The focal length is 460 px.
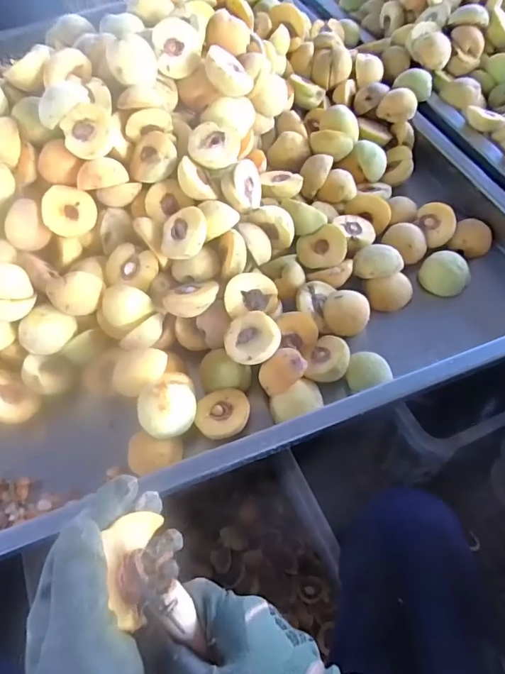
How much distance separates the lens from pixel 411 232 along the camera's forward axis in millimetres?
608

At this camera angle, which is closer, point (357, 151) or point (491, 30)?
point (357, 151)

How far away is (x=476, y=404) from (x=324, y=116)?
1.583ft

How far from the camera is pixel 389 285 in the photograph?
1.903 feet

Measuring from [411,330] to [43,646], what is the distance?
483 mm

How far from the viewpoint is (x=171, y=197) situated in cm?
57.0

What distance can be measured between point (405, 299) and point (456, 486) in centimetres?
35.4

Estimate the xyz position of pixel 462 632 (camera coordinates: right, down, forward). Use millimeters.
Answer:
(163, 230, 358)

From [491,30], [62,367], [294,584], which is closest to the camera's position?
[62,367]

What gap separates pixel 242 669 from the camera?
263 millimetres

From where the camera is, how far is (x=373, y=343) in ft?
1.870

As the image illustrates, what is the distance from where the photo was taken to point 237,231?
21.35 inches

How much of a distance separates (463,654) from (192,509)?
43.8 cm

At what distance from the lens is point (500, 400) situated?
64.9cm

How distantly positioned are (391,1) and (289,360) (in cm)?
75.7

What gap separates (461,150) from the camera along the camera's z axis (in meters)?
0.689

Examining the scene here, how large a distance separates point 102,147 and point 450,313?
1.529 feet

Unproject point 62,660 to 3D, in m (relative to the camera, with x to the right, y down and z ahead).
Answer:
(-0.104, 0.176, 0.250)

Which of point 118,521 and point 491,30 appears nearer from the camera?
point 118,521

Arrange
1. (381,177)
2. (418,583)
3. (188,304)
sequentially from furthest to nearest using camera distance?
(381,177)
(188,304)
(418,583)

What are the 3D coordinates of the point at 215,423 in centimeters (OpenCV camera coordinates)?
(-3.9, 9.1, 48.1)

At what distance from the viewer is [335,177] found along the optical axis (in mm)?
650
